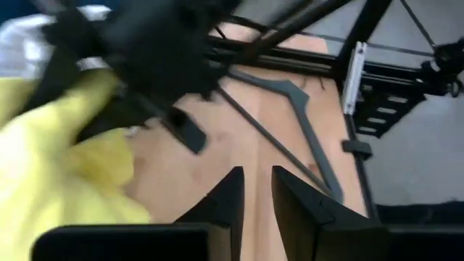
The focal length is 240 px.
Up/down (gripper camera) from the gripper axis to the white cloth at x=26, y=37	up
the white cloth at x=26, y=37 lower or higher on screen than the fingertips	higher
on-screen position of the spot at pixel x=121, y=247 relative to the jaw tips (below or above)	below
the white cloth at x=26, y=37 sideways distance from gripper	left 297 mm
